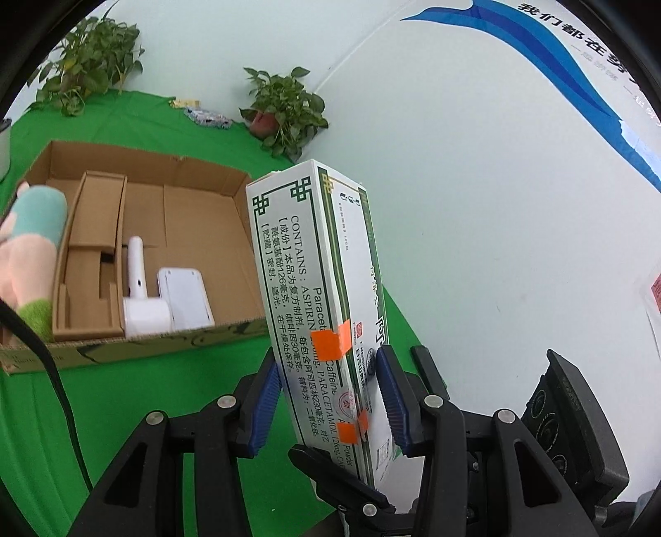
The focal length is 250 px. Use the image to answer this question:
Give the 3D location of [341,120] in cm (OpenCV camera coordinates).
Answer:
(4.7, -77.5, 102.0)

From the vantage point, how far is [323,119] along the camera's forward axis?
1025 mm

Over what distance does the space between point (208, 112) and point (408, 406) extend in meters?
1.235

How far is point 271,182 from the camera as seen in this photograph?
0.096m

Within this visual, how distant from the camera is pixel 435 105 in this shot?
724 millimetres

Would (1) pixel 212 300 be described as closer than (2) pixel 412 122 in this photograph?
Yes

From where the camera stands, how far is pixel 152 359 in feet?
0.866

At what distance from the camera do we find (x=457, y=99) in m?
0.662

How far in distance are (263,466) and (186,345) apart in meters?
0.196

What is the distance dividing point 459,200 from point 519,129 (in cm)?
35.1

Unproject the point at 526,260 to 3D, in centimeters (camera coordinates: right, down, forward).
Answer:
(56.6, -7.0, 57.5)

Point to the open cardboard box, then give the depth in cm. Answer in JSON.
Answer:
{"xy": [165, 231], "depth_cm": 38.8}

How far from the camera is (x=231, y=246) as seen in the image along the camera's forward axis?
19.16 inches

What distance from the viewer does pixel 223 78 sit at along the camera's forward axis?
0.851 m

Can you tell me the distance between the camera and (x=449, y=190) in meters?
0.730

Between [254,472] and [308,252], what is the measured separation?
0.320 metres

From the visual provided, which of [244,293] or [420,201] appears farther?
[420,201]

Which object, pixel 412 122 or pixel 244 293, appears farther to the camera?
pixel 412 122
